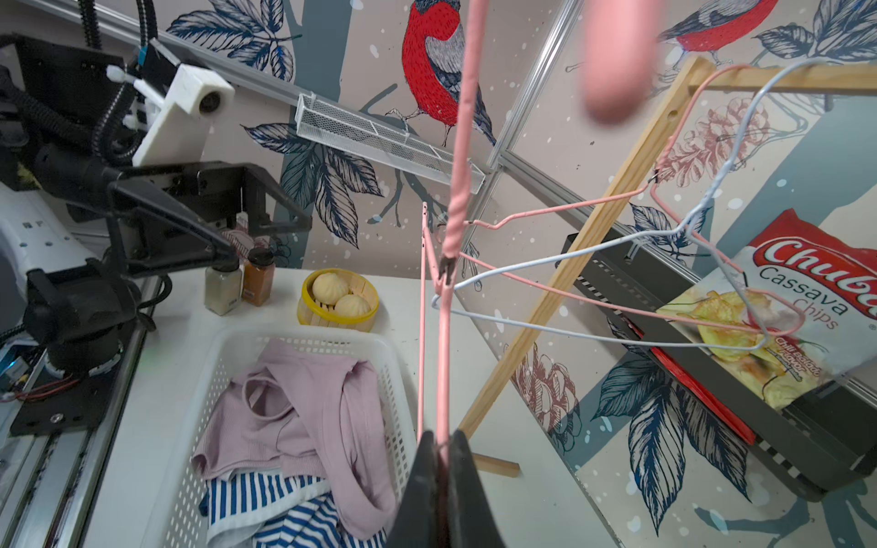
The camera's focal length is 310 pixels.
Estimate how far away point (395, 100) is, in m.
0.717
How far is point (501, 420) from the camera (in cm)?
66.6
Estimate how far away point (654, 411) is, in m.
0.580
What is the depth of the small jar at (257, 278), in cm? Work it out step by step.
True span ≈ 11.2 cm
Edge pixels: (253, 304), (263, 248)
Span in pixels = √((263 - 253)² + (304 - 248)²) = 57 px
Distance from the camera = focal length × true span / span in pixels = 310 × 11.2 / 57 = 60.9 cm
